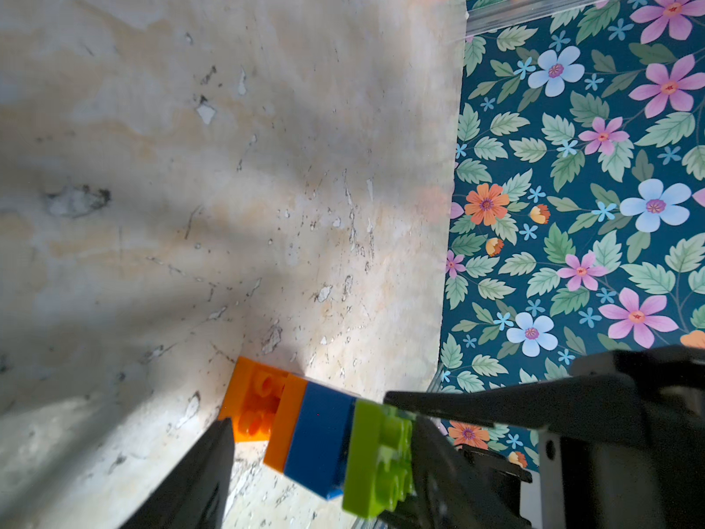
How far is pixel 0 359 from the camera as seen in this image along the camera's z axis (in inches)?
2.44

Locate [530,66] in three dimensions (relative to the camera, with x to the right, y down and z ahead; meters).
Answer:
(0.368, -0.386, 0.655)

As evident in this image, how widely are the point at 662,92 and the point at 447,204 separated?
399mm

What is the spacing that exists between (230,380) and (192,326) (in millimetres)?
33

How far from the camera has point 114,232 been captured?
3.23 inches

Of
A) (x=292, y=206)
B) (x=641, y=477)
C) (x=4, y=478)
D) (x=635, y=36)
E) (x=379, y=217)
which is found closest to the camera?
(x=4, y=478)

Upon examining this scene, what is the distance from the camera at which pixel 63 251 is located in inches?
2.81

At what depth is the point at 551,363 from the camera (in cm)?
67.1

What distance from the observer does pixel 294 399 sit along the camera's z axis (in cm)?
10.9

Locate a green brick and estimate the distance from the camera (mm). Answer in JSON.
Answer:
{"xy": [376, 462], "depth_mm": 94}

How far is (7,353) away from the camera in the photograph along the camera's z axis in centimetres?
6.3

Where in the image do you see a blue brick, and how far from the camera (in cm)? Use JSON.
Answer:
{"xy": [316, 440], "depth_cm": 10.2}

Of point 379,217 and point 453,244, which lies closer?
point 379,217

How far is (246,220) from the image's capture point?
129 millimetres

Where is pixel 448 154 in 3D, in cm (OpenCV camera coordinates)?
(17.9, -19.5, 58.0)

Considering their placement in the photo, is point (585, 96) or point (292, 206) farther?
point (585, 96)

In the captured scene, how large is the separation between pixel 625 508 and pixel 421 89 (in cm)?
38.4

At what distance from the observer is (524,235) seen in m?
0.68

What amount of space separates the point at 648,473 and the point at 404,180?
28.7cm
